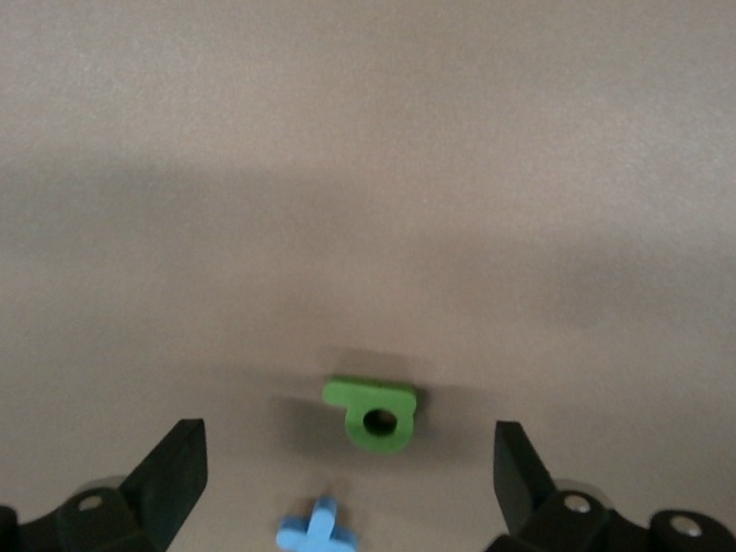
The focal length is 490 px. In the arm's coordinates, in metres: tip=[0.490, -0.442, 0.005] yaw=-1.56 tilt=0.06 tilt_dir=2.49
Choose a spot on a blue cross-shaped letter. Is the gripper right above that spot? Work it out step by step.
Blue cross-shaped letter: at (314, 537)
Going straight down, the gripper lands at: (351, 440)
Gap right in the picture ≈ -0.015 m
Gap up in the picture ≈ -0.038 m
Picture right, in the arm's axes = (cos(yaw), sin(yaw)) = (cos(-1.56), sin(-1.56)) = (0.011, -1.000)
Picture up, in the arm's axes = (-sin(yaw), cos(yaw)) = (1.000, 0.011)
Move = gap right × picture right + gap up × picture up = -0.015 × (0.011, -1.000) + (-0.038) × (1.000, 0.011) = (-0.038, 0.015) m
Target = tip + move = (0.490, -0.442) + (-0.038, 0.015) = (0.452, -0.427) m
Distance to move = √((-0.038)² + 0.015²) = 0.041 m
Lined up (within 0.02 m)? 0.041 ≥ 0.02, so no
